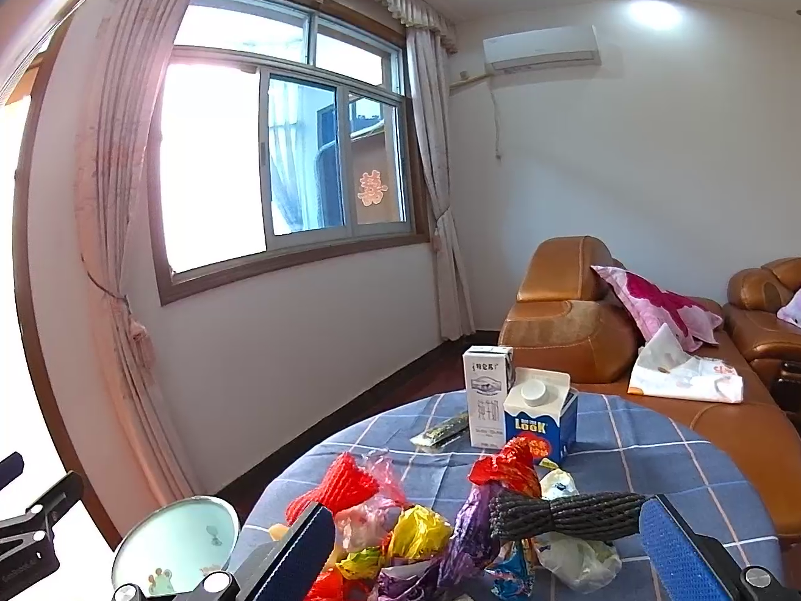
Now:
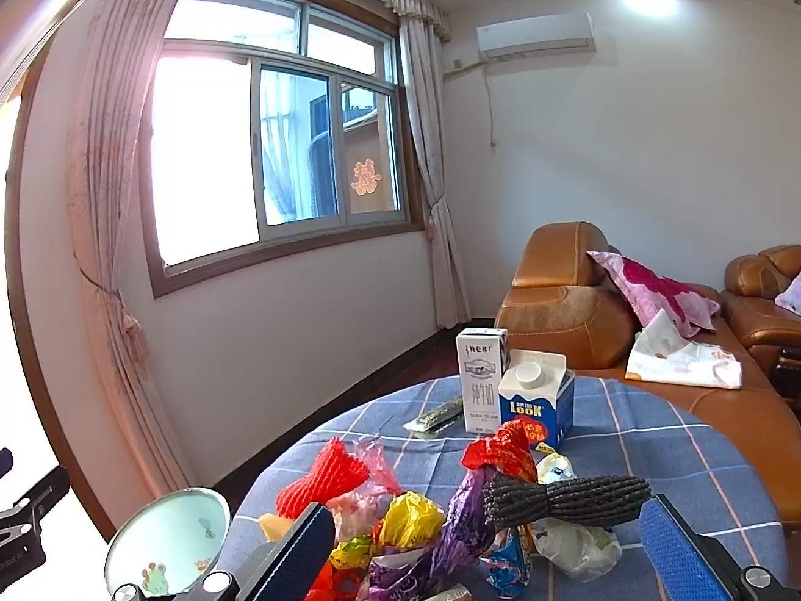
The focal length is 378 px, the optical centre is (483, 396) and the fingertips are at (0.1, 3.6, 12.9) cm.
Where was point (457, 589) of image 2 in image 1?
[463, 599]
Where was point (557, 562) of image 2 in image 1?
[559, 574]
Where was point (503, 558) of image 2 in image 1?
[507, 570]
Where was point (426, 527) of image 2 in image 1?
[434, 540]
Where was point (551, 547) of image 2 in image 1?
[554, 559]
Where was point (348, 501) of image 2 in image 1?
[357, 514]
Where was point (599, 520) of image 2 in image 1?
[600, 534]
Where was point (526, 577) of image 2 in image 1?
[529, 588]
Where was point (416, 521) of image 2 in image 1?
[424, 534]
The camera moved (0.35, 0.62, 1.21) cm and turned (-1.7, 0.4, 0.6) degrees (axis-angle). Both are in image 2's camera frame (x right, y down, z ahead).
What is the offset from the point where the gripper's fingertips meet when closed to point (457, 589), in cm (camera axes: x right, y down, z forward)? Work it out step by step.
In image 1: (463, 599)
Lens distortion: too large to triangulate
Depth by eye ~ 26.3 cm
Right of the camera ~ -1.9 cm
Down from the camera ~ 14.8 cm
Offset = (right, down, depth) - fingertips = (-1.9, 14.8, 26.3) - (0.1, 3.6, 12.9) = (-2.0, 11.2, 13.4) cm
Between the fingers? no
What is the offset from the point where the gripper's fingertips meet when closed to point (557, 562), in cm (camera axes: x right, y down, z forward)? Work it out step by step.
In image 1: (559, 574)
Lens distortion: too large to triangulate
Depth by eye ~ 26.0 cm
Right of the camera ~ 5.6 cm
Down from the camera ~ 12.5 cm
Offset = (right, down, depth) - fingertips = (5.6, 12.5, 26.0) - (0.1, 3.6, 12.9) = (5.5, 8.9, 13.1) cm
Between the fingers? no
